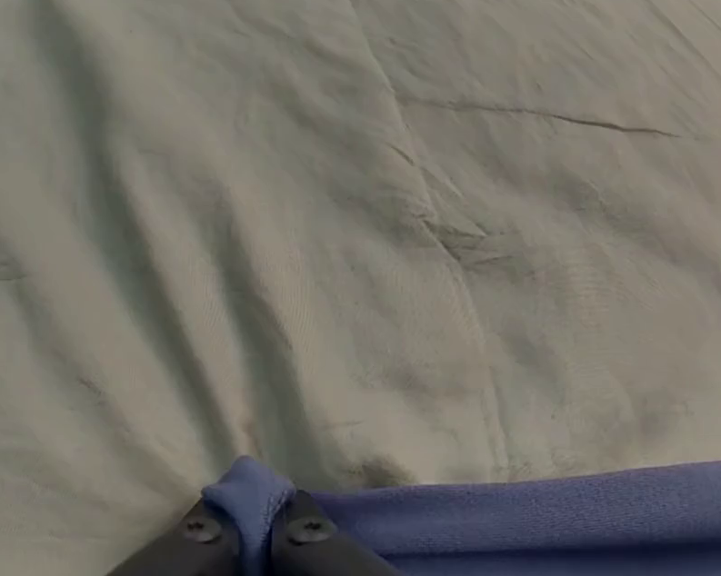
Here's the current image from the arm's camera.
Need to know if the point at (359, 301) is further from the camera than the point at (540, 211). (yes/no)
No.

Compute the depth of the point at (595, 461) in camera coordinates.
Around 127 mm.

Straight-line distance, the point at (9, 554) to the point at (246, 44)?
Around 187 mm.

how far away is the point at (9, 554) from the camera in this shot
Around 83 mm.

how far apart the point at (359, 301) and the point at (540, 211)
Around 69 mm.

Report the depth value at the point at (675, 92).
Around 217 mm.

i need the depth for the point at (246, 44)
Around 183 mm.

